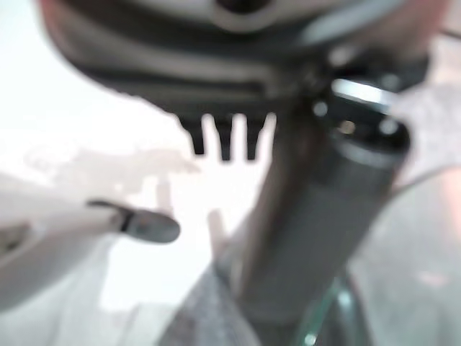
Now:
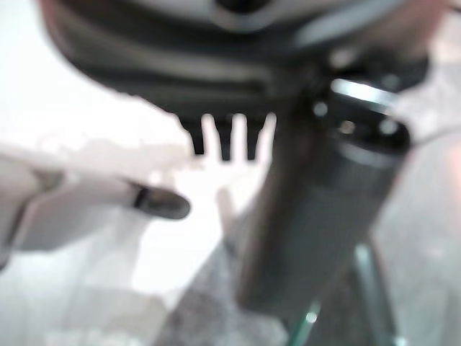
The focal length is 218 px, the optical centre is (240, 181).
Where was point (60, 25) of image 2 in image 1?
on the gripper
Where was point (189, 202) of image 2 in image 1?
[178, 224]
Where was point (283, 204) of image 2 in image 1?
on the gripper
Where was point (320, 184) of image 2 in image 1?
on the gripper
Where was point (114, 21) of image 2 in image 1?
on the gripper
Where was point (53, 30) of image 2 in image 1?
on the gripper
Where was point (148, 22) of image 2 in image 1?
on the gripper
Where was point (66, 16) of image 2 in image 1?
on the gripper
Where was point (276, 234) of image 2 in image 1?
on the gripper
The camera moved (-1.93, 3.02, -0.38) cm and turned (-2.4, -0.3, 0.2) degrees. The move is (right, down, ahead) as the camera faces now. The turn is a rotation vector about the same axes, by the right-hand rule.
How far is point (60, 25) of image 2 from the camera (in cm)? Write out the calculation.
Same point in image 1: it moves with the camera, so can't triangulate
Estimated depth ≈ 4.0 cm
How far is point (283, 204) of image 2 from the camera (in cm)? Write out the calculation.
Same point in image 1: it moves with the camera, so can't triangulate
Estimated depth ≈ 5.6 cm
